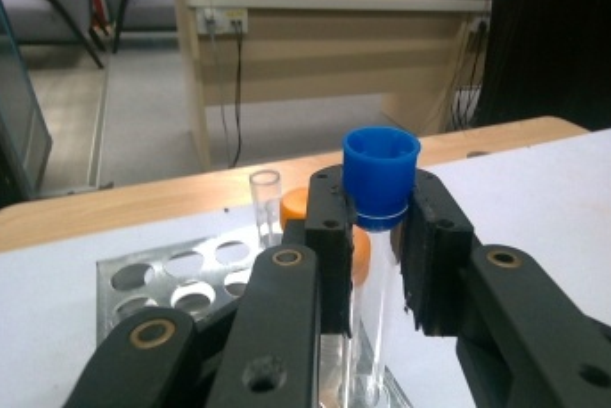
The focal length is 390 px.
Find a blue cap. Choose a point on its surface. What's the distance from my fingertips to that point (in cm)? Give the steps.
Where the fingertips would meet: at (365, 200), depth ~ 11.2 cm
Blue cap: at (385, 171), depth ~ 9.1 cm
Forward = object depth - fingertip depth = 9.1 - 11.2 = -2.1 cm
Right of the fingertips ~ 0.3 cm
Down from the fingertips ~ -0.7 cm
Straight-line distance = sqrt(forward**2 + right**2 + down**2) = sqrt((-2.1)**2 + 0.3**2 + (-0.7)**2) = 2.2 cm
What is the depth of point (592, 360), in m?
0.05
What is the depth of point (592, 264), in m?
0.32
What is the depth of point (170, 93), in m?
2.52
